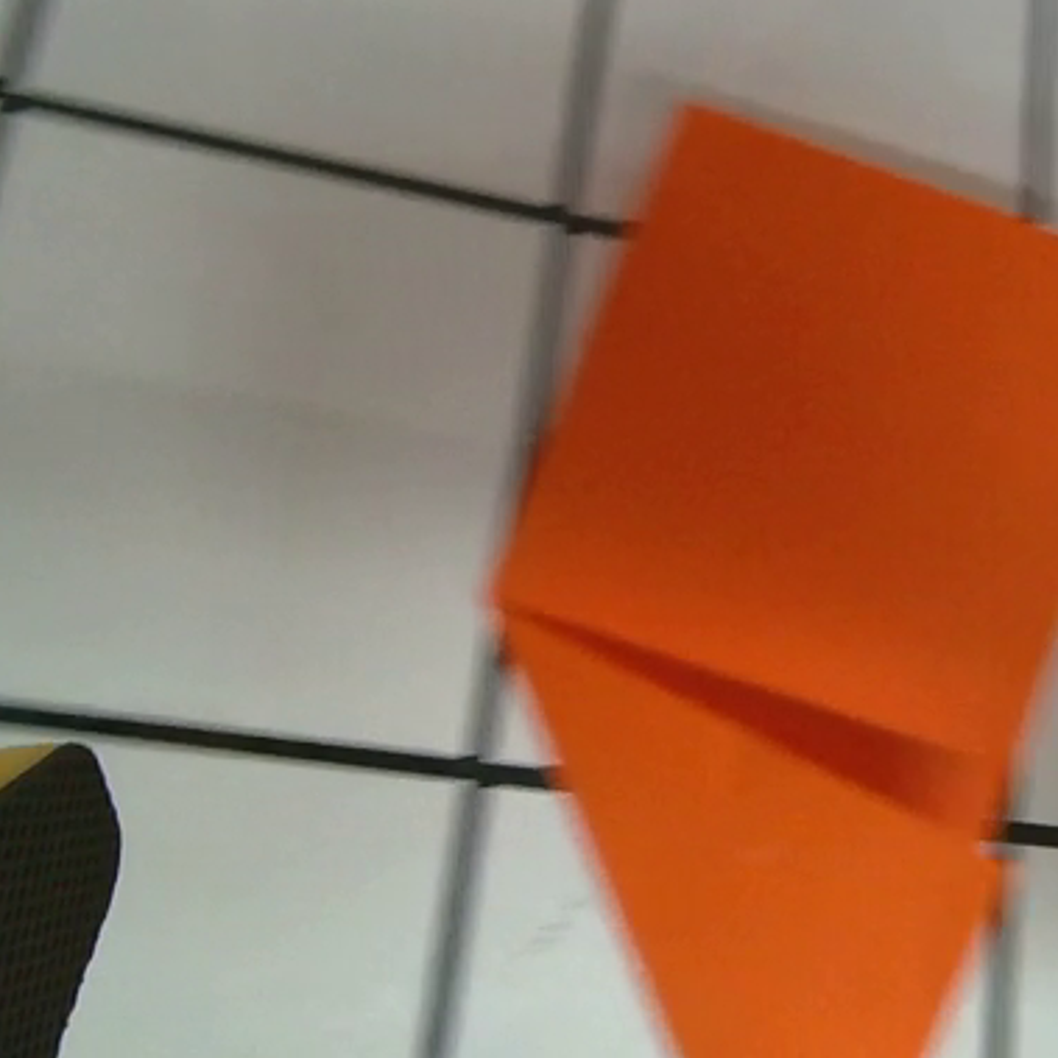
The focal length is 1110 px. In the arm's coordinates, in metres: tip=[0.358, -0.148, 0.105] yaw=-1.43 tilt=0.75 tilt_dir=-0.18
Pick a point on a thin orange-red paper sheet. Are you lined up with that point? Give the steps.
Thin orange-red paper sheet: at (791, 559)
Going straight down, the gripper lands at: (481, 734)
Gap right in the picture: about 0.051 m
Gap up in the picture: about 0.029 m
Picture right, in the arm's axes = (cos(yaw), sin(yaw)) = (cos(-1.43), sin(-1.43)) = (0.140, -0.990)
Picture up, in the arm's axes = (-sin(yaw), cos(yaw)) = (0.990, 0.140)
Move = gap right * picture right + gap up * picture up = 0.051 * (0.140, -0.990) + 0.029 * (0.990, 0.140) = (0.036, -0.046) m
New position = tip + move = (0.358, -0.148) + (0.036, -0.046) = (0.394, -0.194) m
Length of the move = sqrt(0.036^2 + (-0.046)^2) = 0.058 m
Lined up (within 0.02 m)? 0.058 >= 0.02, so no
